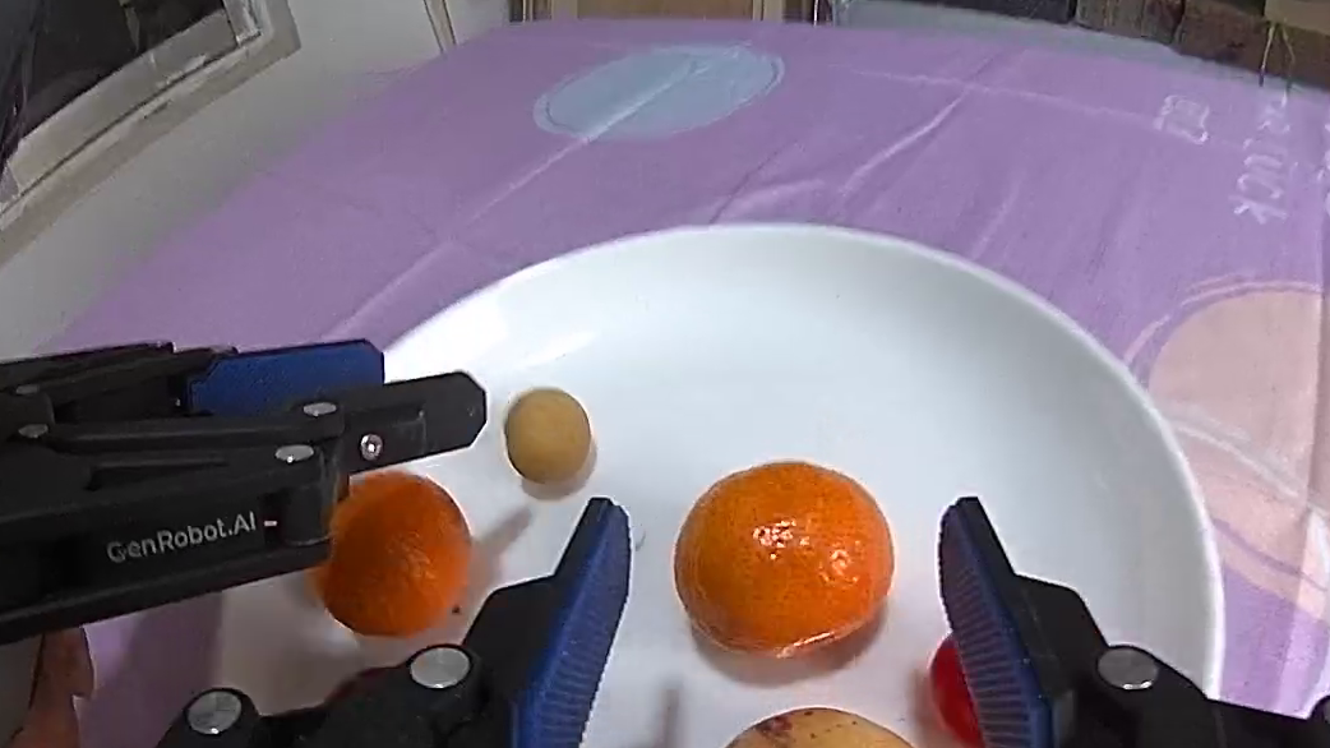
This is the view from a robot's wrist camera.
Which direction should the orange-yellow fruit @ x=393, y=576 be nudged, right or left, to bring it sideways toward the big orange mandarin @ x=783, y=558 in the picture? right
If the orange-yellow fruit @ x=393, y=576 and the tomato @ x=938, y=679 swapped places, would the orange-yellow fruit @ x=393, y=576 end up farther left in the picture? no
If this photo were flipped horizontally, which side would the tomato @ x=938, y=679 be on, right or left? left
